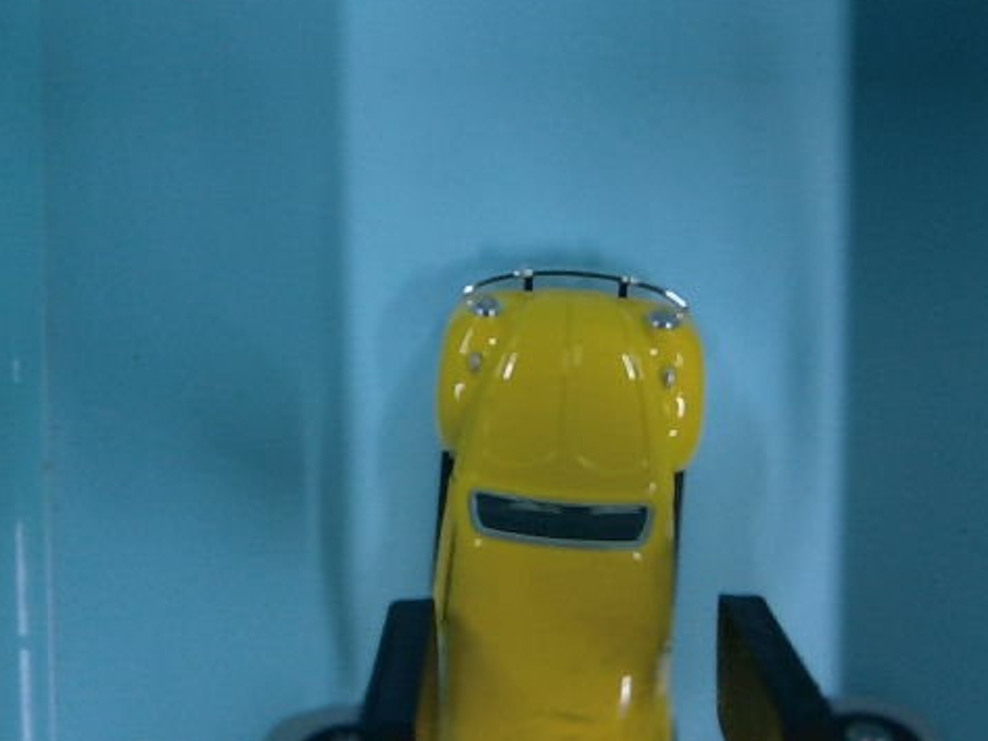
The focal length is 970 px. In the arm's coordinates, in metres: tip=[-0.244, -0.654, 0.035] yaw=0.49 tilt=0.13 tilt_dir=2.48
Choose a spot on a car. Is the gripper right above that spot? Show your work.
Car: pixel (562, 512)
Going straight down, the gripper lands at: (577, 658)
Offset right in the picture ≈ -0.002 m
Offset up in the picture ≈ 0.025 m
Picture right, in the arm's axes = (cos(yaw), sin(yaw)) = (cos(0.49), sin(0.49)) = (0.882, 0.471)
Picture up, in the arm's axes = (-sin(yaw), cos(yaw)) = (-0.471, 0.882)
Move = offset right × picture right + offset up × picture up = -0.002 × (0.882, 0.471) + 0.025 × (-0.471, 0.882) = (-0.014, 0.021) m
Goal = tip + move = (-0.244, -0.654) + (-0.014, 0.021) = (-0.258, -0.633) m
Distance to move = √((-0.014)² + 0.021²) = 0.025 m
Lined up (within 0.02 m)? 0.025 ≥ 0.02, so no
